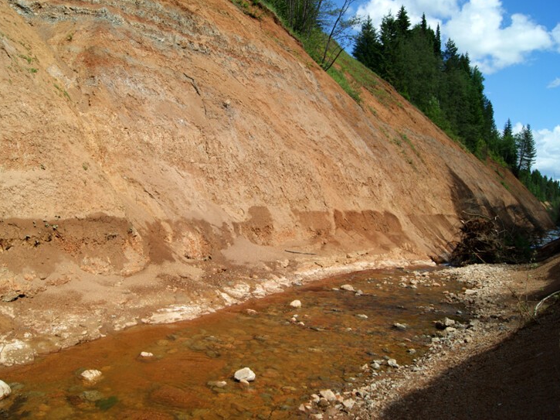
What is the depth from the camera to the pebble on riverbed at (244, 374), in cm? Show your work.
Edges: (232, 375), (256, 375)
Actual size across the line of sight ≈ 29.9 cm
Apparent size = 256 − 232 = 24 px
Focal length ≈ 430 px
Depth = focal length × actual size ÷ apparent size = 430 × 29.9 ÷ 24 = 535.7 cm
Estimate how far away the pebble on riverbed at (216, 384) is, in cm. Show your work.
Edges: (207, 384), (227, 384)
Actual size across the line of sight ≈ 24.9 cm
Apparent size = 227 − 207 = 20 px
Depth = focal length × actual size ÷ apparent size = 430 × 24.9 ÷ 20 = 535.4 cm
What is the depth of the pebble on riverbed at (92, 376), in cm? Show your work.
Edges: (79, 374), (102, 374)
Actual size across the line of sight ≈ 28.1 cm
Apparent size = 102 − 79 = 23 px
Depth = focal length × actual size ÷ apparent size = 430 × 28.1 ÷ 23 = 525.3 cm
